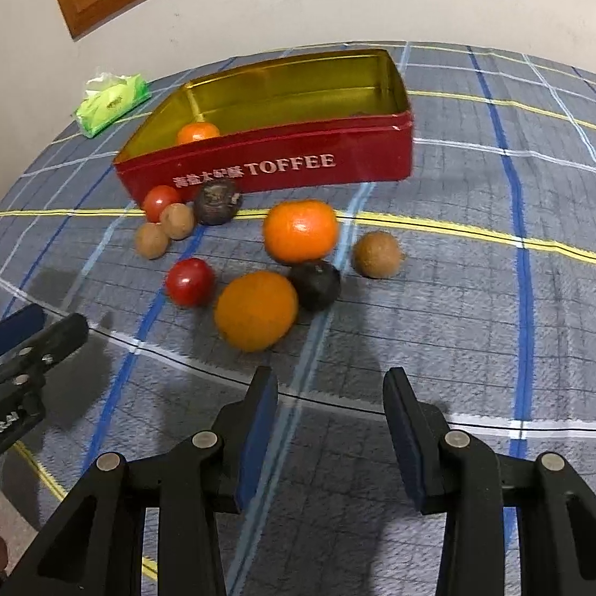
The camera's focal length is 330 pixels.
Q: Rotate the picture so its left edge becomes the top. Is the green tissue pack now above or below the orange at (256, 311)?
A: Above.
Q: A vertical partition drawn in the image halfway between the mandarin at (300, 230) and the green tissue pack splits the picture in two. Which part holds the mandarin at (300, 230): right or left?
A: Right.
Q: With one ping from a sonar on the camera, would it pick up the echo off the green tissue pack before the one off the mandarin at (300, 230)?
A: No.
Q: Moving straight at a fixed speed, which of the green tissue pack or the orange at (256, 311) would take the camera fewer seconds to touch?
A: The orange.
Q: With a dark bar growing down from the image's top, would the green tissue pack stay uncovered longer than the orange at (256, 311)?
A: No.
